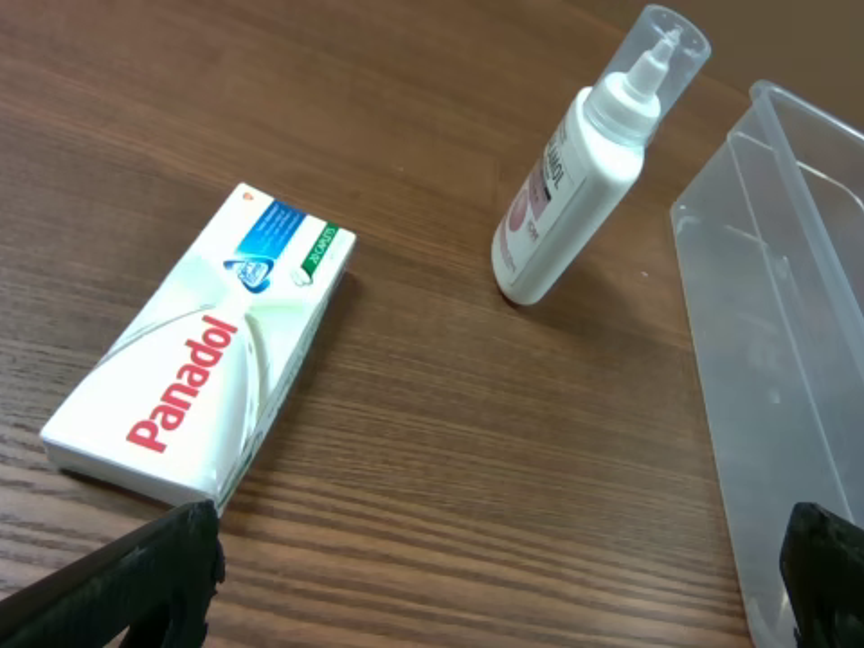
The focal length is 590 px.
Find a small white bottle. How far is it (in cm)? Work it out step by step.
Location: (589, 164)
Opposite edges: (555, 133), (634, 181)
Size in pixels = √((634 - 555)² + (181 - 133)²) = 92 px
True size ≈ 3.9 cm
Distance = focal length · true size / size in pixels = 590 · 3.9 / 92 = 25.0 cm
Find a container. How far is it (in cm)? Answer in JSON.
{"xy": [861, 359], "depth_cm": 23.0}
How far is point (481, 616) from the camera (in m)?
0.208
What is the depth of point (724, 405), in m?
0.306
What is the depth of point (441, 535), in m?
0.218
